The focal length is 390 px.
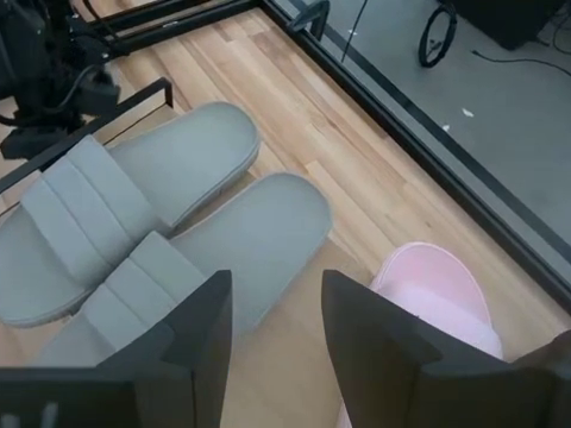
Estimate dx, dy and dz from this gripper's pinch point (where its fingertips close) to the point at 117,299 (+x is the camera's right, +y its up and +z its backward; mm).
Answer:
(-109, -36, -130)

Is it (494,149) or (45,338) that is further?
(494,149)

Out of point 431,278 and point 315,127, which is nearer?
point 431,278

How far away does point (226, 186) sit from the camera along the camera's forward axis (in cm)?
32.8

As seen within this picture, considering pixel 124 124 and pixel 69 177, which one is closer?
pixel 69 177

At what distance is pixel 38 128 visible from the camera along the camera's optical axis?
34.9 cm

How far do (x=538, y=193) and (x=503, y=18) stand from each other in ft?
3.312

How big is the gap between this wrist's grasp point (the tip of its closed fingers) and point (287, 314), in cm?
18.8

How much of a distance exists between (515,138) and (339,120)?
5.571 feet

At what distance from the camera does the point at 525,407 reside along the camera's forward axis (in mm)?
44

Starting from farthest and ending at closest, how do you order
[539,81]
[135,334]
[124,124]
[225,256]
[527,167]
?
[539,81] > [527,167] > [124,124] > [225,256] > [135,334]

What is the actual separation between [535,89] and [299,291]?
2375 mm

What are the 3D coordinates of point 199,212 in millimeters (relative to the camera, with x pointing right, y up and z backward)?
(-73, 1, -318)

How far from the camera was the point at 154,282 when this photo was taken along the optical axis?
24.9 cm

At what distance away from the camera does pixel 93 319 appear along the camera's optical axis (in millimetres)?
234

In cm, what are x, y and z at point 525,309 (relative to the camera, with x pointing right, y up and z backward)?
(30.8, -12.4, -52.8)

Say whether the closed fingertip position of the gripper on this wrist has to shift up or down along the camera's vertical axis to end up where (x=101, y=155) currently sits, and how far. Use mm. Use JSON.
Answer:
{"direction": "up", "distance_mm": 63}

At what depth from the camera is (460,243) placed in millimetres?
557

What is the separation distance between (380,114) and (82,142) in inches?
18.59

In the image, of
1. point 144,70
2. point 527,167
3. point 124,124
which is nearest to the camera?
point 124,124

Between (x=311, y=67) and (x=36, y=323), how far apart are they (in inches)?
22.75

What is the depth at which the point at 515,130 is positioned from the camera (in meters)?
1.990

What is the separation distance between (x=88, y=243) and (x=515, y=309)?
0.521m

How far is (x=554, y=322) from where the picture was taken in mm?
527

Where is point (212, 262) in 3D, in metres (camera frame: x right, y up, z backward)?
(-0.056, -0.036, -0.288)

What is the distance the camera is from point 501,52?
226.3cm

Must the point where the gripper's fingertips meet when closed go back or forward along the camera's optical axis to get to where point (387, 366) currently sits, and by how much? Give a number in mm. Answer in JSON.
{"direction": "back", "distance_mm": 37}
